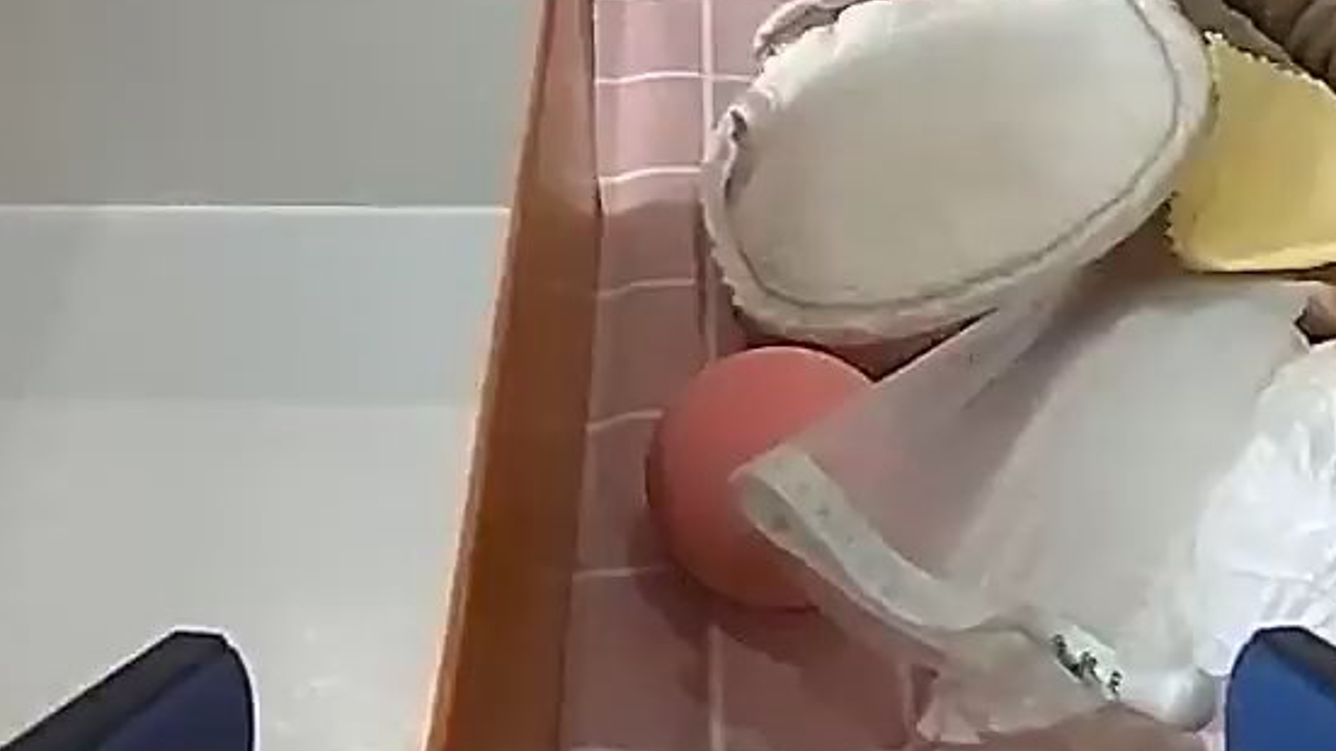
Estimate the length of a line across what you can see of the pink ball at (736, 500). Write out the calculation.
Real size ≈ 5.4 cm
Opposite edges: (711, 597), (778, 344)
Size in pixels = √((778 − 711)² + (597 − 344)²) = 262 px
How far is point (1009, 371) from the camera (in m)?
0.37
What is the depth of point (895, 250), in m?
0.40
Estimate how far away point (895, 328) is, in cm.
38.5
